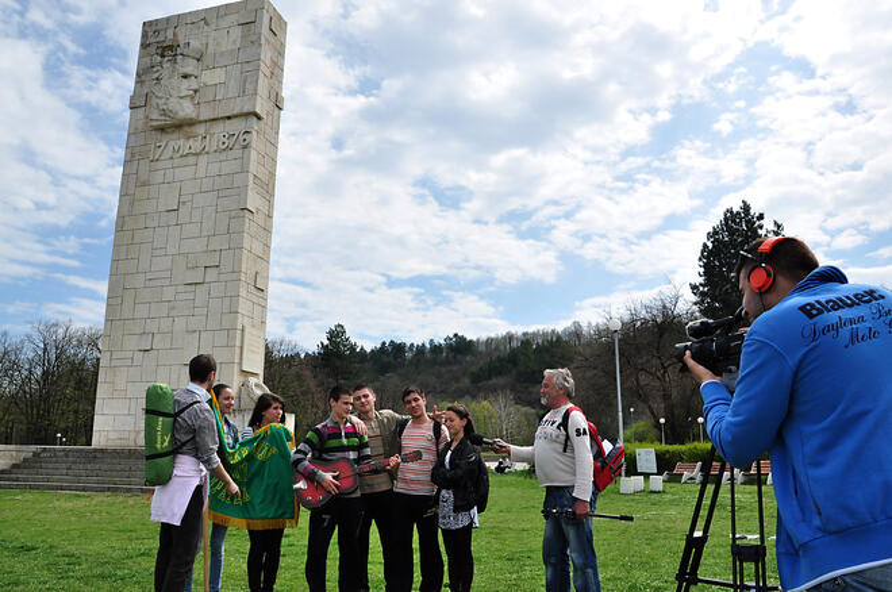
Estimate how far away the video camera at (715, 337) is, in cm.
263.1
